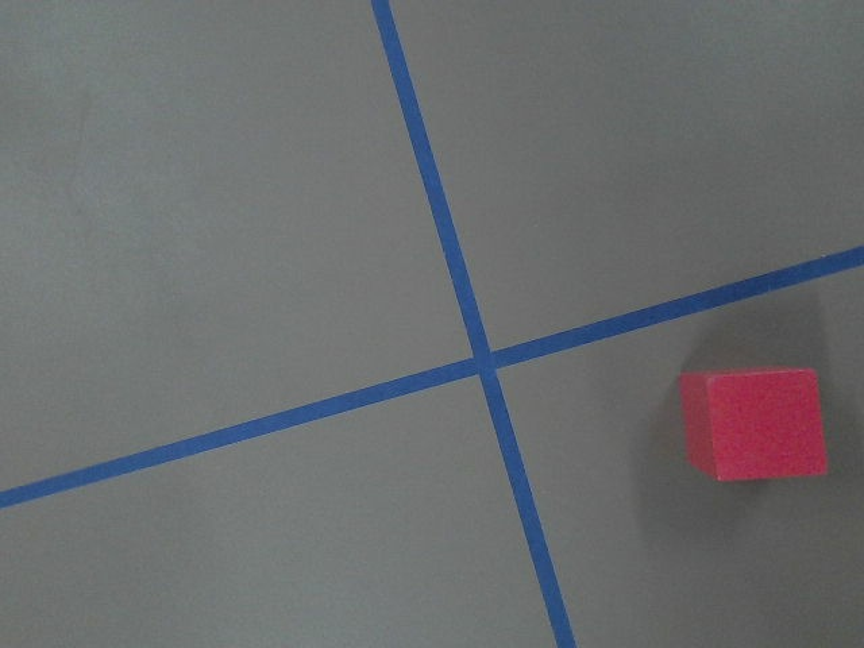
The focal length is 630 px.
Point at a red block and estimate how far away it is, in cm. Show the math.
Pixel: (751, 419)
Edge pixels: (749, 369), (757, 478)
Apparent size = sqrt((757 - 749)**2 + (478 - 369)**2) = 109 px
Real size ~ 5.1 cm
Depth = focal length * real size / apparent size = 630 * 5.1 / 109 = 29.5 cm
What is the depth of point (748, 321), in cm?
34.3
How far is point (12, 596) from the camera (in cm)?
39.2
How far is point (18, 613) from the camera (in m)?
0.39
